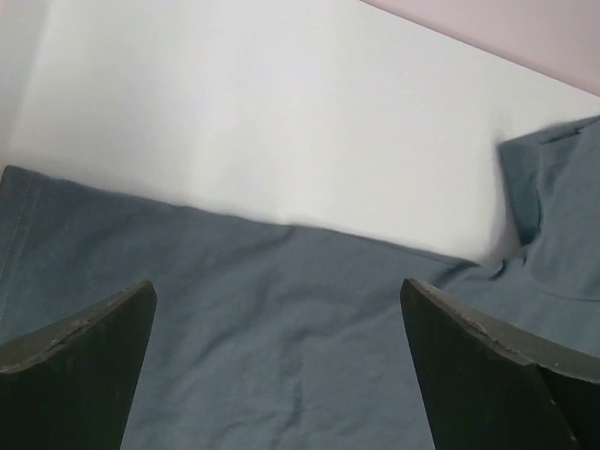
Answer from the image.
- How far does the hand need to go straight ahead to be even with the cloth @ x=278, y=391?
- Looks like 0.015 m.
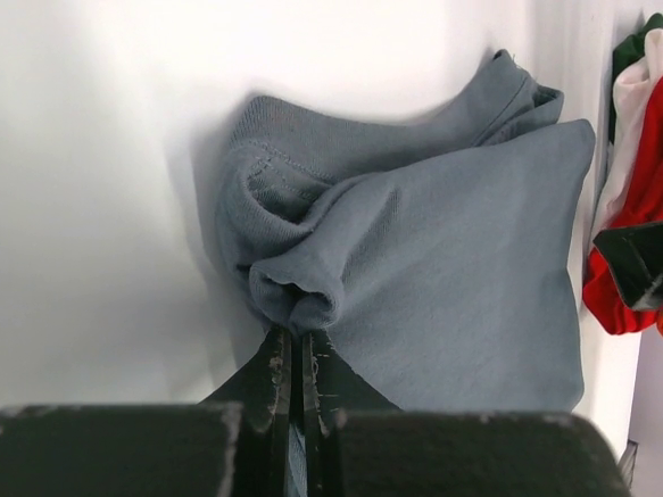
- How far does the hand need to go straight ahead to be even with the cloth @ x=631, y=50?
- Looks like 0.285 m.
